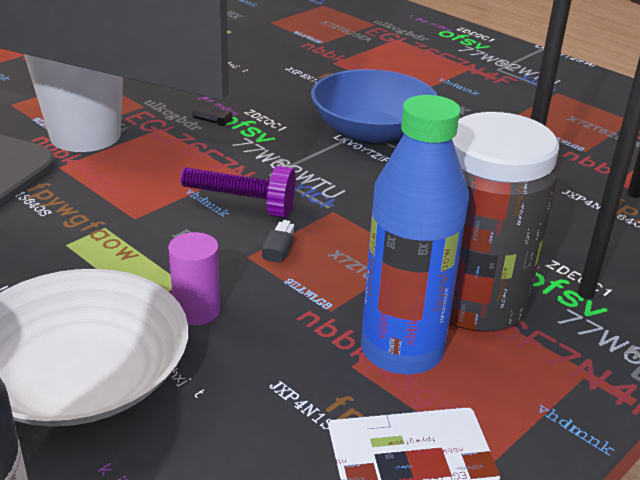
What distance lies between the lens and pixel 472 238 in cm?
52.6

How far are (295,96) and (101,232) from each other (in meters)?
0.282

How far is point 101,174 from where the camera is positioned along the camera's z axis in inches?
28.20

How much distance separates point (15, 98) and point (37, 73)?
136 millimetres

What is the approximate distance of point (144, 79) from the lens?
0.540 m

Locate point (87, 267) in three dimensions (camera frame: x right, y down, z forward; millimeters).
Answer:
(-163, 19, 611)

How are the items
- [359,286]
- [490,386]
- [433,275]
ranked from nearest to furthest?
[433,275], [490,386], [359,286]

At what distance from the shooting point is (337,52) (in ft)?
3.109

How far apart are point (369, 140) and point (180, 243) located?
0.262m

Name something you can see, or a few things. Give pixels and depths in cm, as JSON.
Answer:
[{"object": "hex key", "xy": [213, 116], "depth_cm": 79.5}, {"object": "cylinder", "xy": [195, 276], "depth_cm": 54.3}]

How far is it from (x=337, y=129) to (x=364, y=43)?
24.6cm

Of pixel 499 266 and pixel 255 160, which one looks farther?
pixel 255 160

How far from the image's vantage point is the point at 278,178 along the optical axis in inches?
25.68

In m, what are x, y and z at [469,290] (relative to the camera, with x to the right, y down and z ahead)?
(0.094, 0.032, 0.547)

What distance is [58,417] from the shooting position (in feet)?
1.492

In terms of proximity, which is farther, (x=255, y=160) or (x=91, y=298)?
(x=255, y=160)

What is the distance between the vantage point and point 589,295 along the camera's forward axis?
1.974ft

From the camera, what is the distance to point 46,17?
54.6 cm
